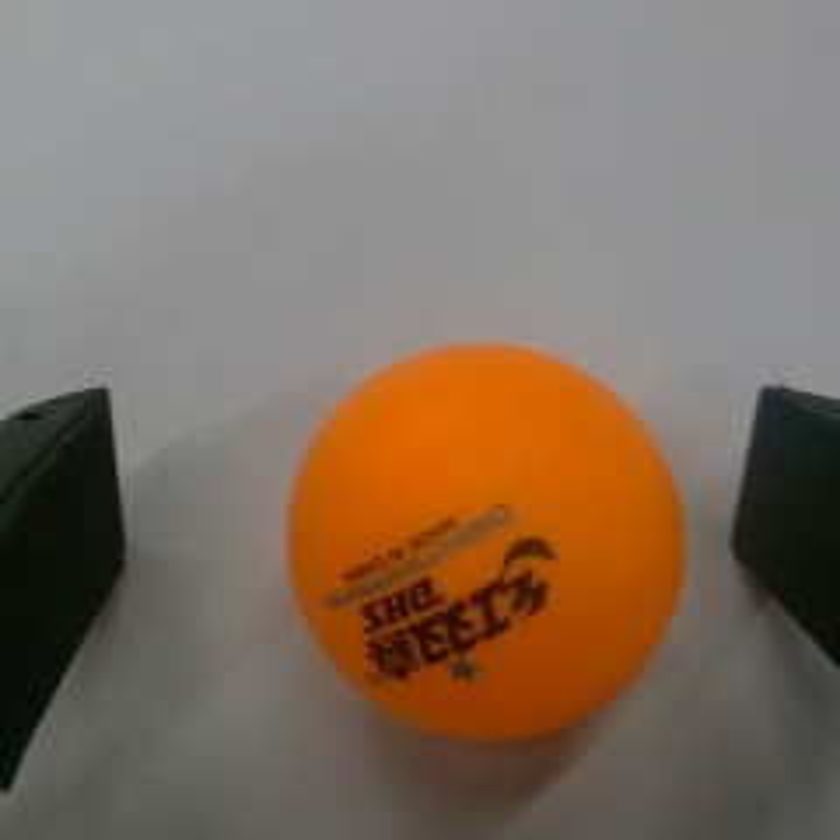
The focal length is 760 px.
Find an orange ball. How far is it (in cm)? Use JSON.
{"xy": [488, 533], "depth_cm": 6.2}
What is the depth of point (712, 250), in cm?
12.2
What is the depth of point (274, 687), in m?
0.09
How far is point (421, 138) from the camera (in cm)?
13.3
